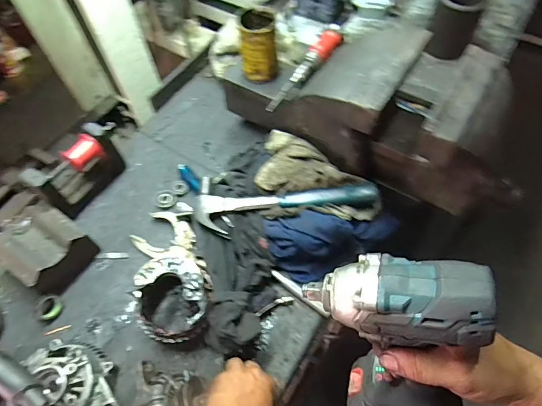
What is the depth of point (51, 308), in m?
0.631
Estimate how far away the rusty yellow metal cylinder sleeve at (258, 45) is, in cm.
67.8
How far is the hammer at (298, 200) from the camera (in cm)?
67.5
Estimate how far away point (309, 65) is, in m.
0.629
